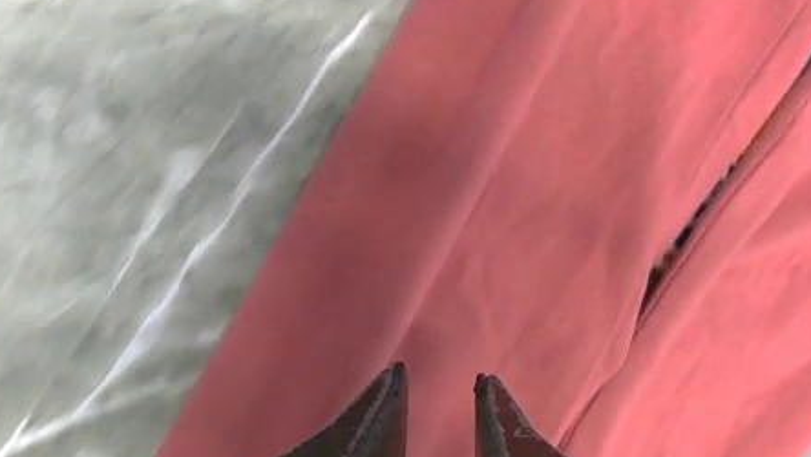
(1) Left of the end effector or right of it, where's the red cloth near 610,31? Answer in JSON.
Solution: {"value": "right"}
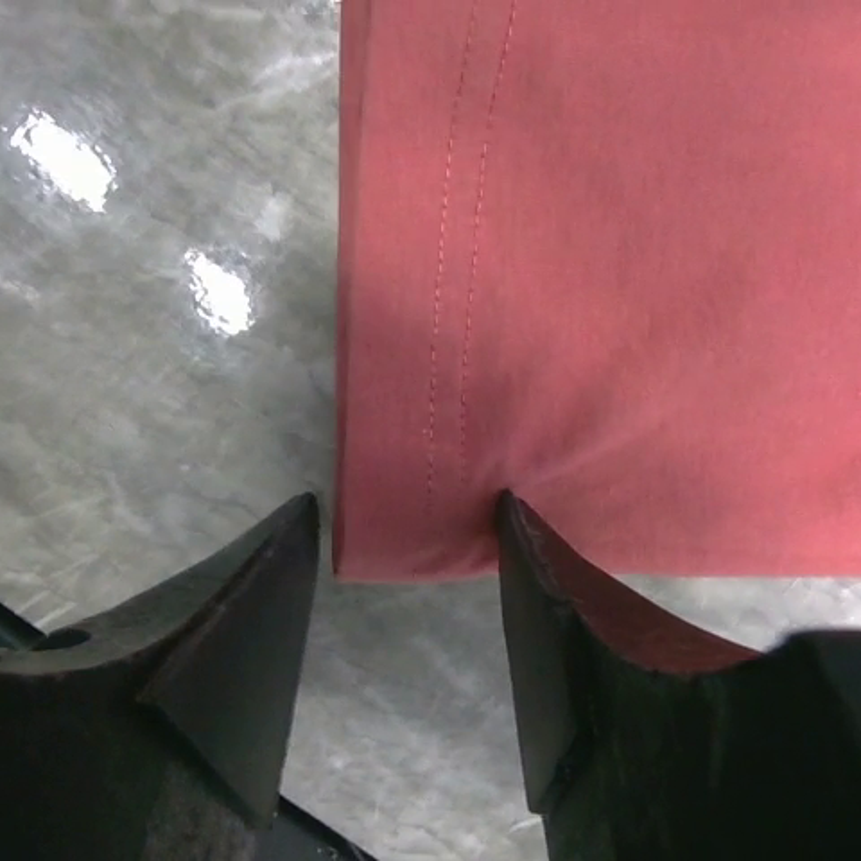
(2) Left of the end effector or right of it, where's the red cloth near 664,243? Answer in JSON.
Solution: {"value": "right"}
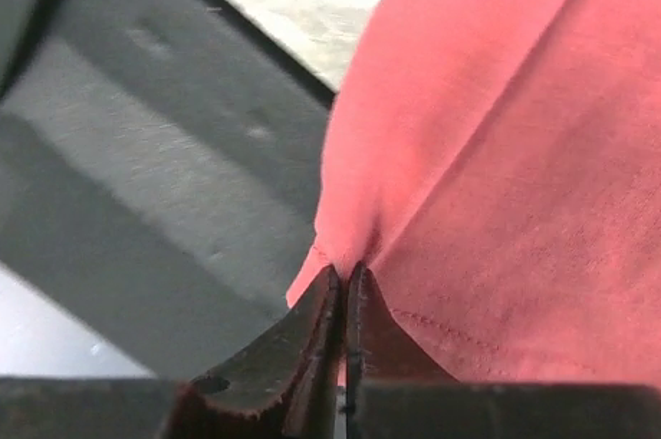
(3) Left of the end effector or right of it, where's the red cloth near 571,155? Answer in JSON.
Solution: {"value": "right"}
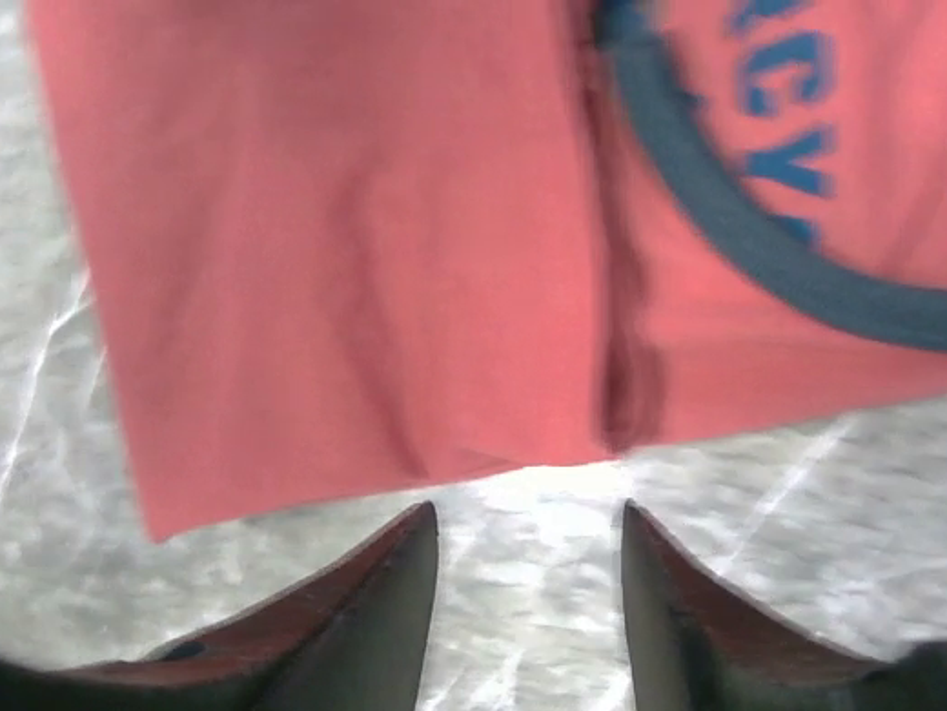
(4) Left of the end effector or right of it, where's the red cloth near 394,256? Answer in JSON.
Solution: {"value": "left"}
